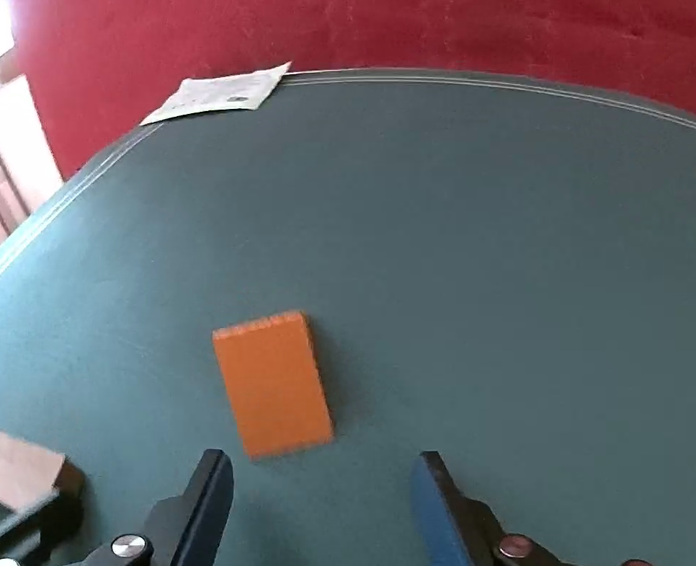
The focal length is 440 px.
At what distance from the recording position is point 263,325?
0.439 feet

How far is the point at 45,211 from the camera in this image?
31.4 centimetres

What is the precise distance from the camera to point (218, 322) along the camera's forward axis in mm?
181

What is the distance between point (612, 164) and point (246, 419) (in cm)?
25.9

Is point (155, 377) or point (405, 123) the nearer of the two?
point (155, 377)

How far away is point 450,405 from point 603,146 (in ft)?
0.756

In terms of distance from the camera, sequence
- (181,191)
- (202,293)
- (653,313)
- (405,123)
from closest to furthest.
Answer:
(653,313) < (202,293) < (181,191) < (405,123)

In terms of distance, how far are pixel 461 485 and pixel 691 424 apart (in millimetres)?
89

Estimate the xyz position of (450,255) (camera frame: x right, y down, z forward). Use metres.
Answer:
(0.045, -0.013, 0.192)

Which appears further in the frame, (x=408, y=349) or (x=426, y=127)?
(x=426, y=127)

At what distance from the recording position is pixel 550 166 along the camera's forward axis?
241 millimetres

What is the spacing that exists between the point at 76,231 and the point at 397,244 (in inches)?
8.86

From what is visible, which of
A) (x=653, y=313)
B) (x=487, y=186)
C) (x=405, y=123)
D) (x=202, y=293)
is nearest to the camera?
(x=653, y=313)

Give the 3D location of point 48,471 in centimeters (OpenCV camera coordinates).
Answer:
(-10.4, 6.3, 11.8)

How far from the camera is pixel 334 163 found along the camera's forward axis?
10.60 inches

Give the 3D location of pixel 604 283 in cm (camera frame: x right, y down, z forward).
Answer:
(11.1, -0.3, 16.8)

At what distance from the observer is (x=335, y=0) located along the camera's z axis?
393 millimetres

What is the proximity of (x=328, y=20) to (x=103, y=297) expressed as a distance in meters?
0.366

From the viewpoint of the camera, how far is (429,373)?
149 millimetres

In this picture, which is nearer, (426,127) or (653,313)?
(653,313)

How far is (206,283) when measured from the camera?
202 mm

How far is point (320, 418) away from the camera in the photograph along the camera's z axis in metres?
0.133

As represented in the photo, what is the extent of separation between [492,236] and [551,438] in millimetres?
103
